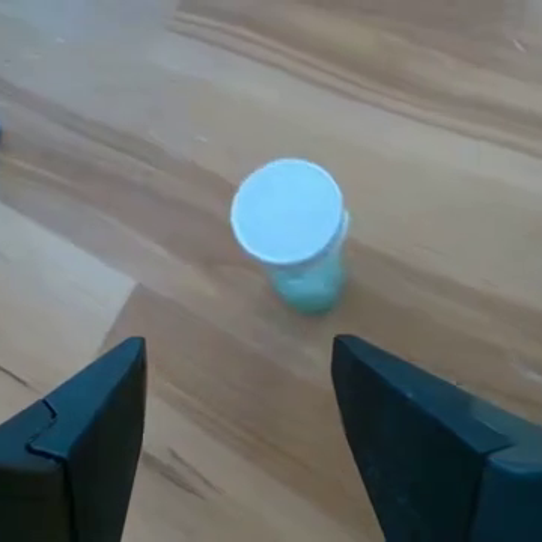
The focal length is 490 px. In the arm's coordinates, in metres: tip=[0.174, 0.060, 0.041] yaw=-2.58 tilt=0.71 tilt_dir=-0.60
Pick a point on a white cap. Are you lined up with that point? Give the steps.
White cap: pixel (286, 205)
Spot straight below the gripper: (290, 375)
Gap right in the image: about 0.010 m
Gap up in the image: about 0.034 m
Image right, in the arm's axes = (cos(yaw), sin(yaw)) = (cos(-2.58), sin(-2.58)) = (-0.846, -0.533)
Image up, in the arm's axes = (-sin(yaw), cos(yaw)) = (0.533, -0.846)
Move = gap right * image right + gap up * image up = 0.010 * (-0.846, -0.533) + 0.034 * (0.533, -0.846) = (0.010, -0.034) m
Goal = tip + move = (0.174, 0.060) + (0.010, -0.034) = (0.184, 0.026) m
Length of the move = sqrt(0.010^2 + (-0.034)^2) = 0.035 m
Lined up (within 0.02 m)? 0.035 >= 0.02, so no
